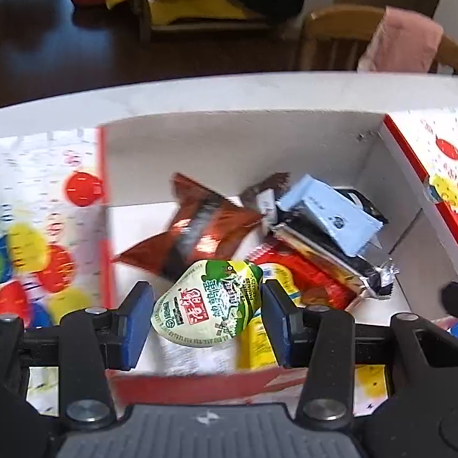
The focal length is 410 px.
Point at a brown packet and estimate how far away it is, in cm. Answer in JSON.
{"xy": [206, 227], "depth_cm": 27.8}
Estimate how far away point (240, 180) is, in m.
0.407
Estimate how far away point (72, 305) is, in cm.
32.7
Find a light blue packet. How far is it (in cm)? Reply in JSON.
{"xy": [326, 208], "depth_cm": 34.5}
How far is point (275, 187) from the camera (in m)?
0.384
